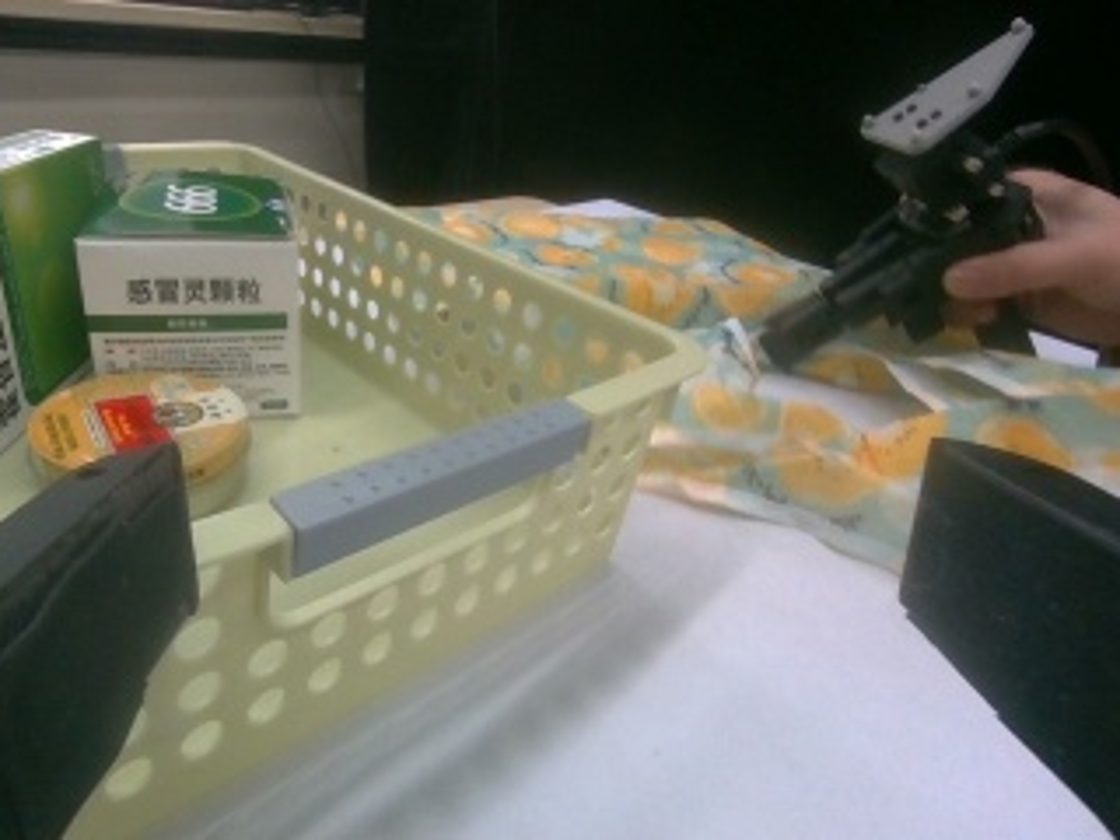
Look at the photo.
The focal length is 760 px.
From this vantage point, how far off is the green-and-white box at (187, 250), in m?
Around 0.270 m.
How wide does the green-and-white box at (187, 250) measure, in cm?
Around 7.3 cm.
